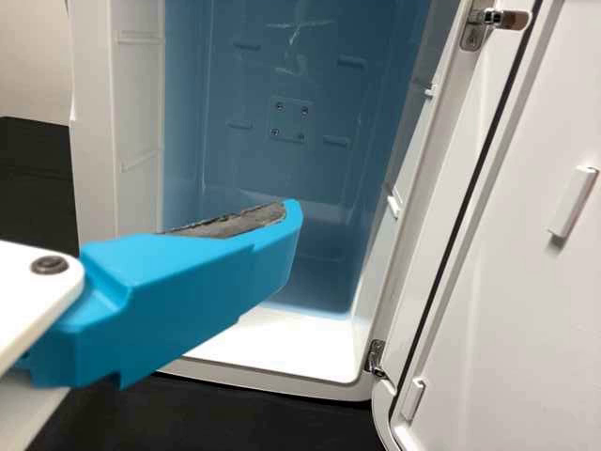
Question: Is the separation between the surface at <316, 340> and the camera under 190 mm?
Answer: No

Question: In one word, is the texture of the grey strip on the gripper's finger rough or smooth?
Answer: Rough

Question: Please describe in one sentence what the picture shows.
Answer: The picture shows a blue gripper finger in front of an open, empty white cabinet with a blue interior and metal hinges on its door.

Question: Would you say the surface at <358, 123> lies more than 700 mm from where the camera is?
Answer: No

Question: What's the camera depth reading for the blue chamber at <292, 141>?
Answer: 418 mm

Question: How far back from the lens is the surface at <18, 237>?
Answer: 520 mm

